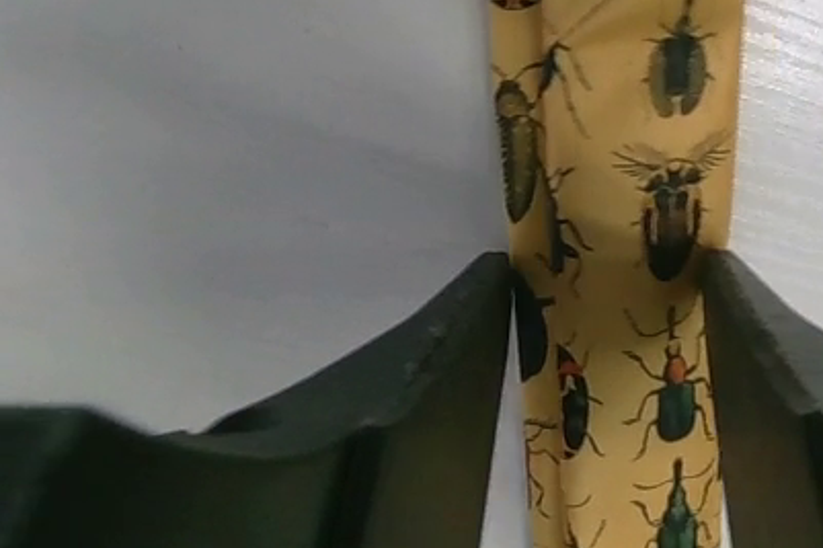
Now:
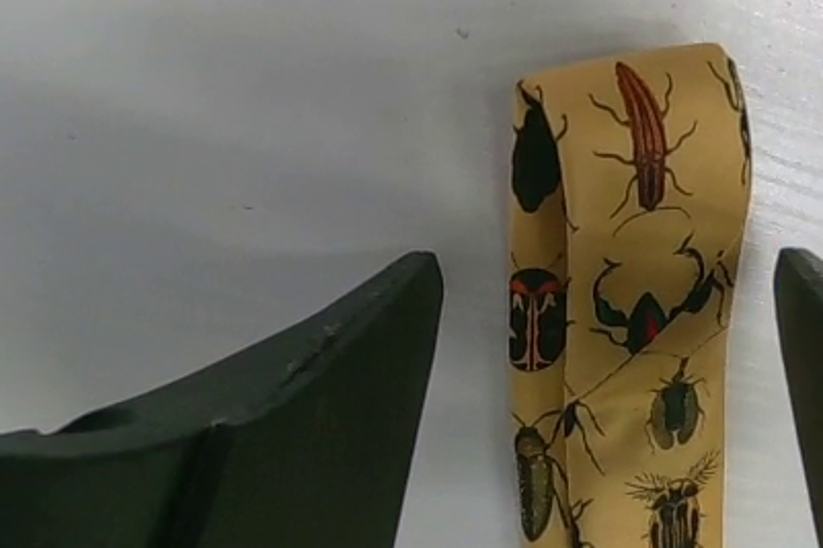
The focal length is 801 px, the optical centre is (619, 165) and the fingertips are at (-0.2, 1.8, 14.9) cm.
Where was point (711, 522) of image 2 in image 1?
[715, 219]
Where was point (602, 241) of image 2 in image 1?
out of view
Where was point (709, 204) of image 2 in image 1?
out of view
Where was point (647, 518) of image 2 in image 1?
[639, 201]
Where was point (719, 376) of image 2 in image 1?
[734, 34]
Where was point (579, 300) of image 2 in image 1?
out of view
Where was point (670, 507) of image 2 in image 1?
[666, 193]
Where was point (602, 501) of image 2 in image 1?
[585, 172]
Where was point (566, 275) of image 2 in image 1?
out of view
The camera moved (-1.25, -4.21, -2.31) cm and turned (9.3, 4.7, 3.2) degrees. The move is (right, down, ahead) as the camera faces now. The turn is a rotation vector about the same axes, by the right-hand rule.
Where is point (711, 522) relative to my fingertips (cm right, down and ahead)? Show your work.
Match in image 1: (715, 219)
Lens distortion: small
Corrected for the turn = (715, 219) rotated by (-9.3, -4.7, -3.2) degrees = (657, 348)
Parallax in y = 348 − 522 = -174 px
Pixels from centre = 348 − 165 = 183 px
Depth = (focal length × move down − pixels from centre × move ahead) ÷ parallax = (801 × (-4.21) − 183 × (-2.31)) ÷ (-174) = (-3372.21 − (-422.73)) ÷ (-174) = -2949.48 ÷ (-174) = 17.0 cm
Right of the camera = (x − centre x) × depth ÷ focal length = (711 − 619) × 17.0 ÷ 801 = 2.0 cm
Down from the camera = (y − centre y) × depth ÷ focal length = (522 − 165) × 17.0 ÷ 801 = 7.6 cm
From the fingertips = (right, down, depth) − fingertips = (2.0, 7.6, 17.0) − (-0.2, 1.8, 14.9) = (2.2, 5.8, 2.1) cm
Between the fingers? no
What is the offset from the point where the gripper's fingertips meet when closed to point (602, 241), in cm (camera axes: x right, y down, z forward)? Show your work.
Match in image 1: out of view, so can't triangulate
Depth ≈ 13.0 cm
Right of the camera = (x − centre x) × depth ÷ focal length = (602 − 619) × 13.0 ÷ 801 = -0.3 cm
Down from the camera = (y − centre y) × depth ÷ focal length = (241 − 165) × 13.0 ÷ 801 = 1.2 cm
From the fingertips = (right, down, depth) − fingertips = (-0.3, 1.2, 13.0) − (-0.2, 1.8, 14.9) = (-0.1, -0.6, -1.9) cm
Between the fingers? no
